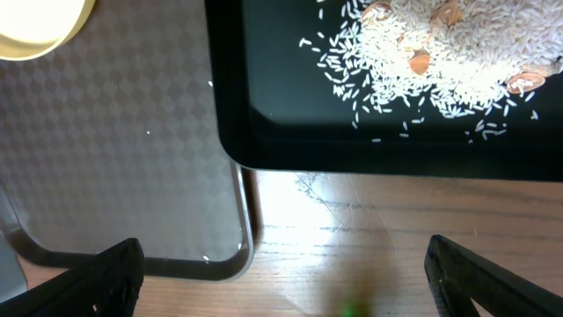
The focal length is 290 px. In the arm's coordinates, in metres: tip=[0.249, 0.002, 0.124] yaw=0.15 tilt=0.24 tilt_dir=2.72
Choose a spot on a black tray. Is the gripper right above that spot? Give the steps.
Black tray: pixel (286, 130)
Going straight down, the gripper lands at: (312, 159)
Offset right in the image: about -0.023 m
Offset up in the image: about 0.015 m
Image right, in the arm's axes = (cos(yaw), sin(yaw)) = (cos(0.15), sin(0.15)) = (0.989, 0.149)
Image up, in the arm's axes = (-sin(yaw), cos(yaw)) = (-0.149, 0.989)
Move = offset right * image right + offset up * image up = -0.023 * (0.989, 0.149) + 0.015 * (-0.149, 0.989) = (-0.025, 0.011) m
Target = tip + move = (0.249, 0.002) + (-0.025, 0.011) = (0.224, 0.013) m
Length of the move = sqrt((-0.025)^2 + 0.011^2) = 0.027 m
Lined up (within 0.02 m)? 0.027 >= 0.02, so no
